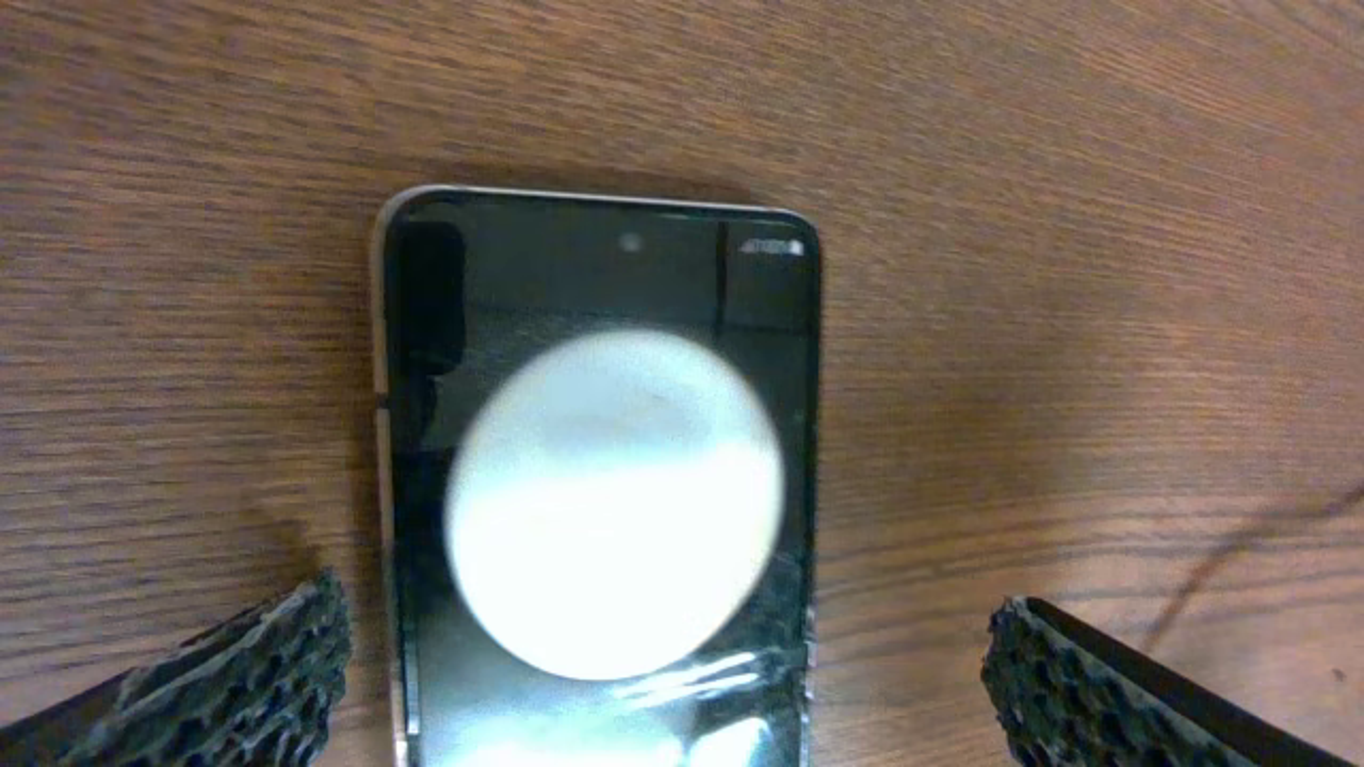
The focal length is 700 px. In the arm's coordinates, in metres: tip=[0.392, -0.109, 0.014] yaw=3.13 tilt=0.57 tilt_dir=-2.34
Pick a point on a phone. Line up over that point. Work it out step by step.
Phone: at (527, 278)
Spot straight below the gripper: (632, 589)
Error right in the picture ≈ -0.018 m
Error up in the picture ≈ 0.049 m
Picture right, in the arm's axes = (cos(yaw), sin(yaw)) = (cos(3.13), sin(3.13)) = (-1.000, 0.012)
Picture up, in the arm's axes = (-sin(yaw), cos(yaw)) = (-0.012, -1.000)
Move = error right × picture right + error up × picture up = -0.018 × (-1.000, 0.012) + 0.049 × (-0.012, -1.000) = (0.017, -0.049) m
New position = tip + move = (0.392, -0.109) + (0.017, -0.049) = (0.409, -0.158) m
Distance to move = √(0.017² + (-0.049)²) = 0.052 m
Lined up already (within 0.02 m)? 0.052 ≥ 0.02, so no
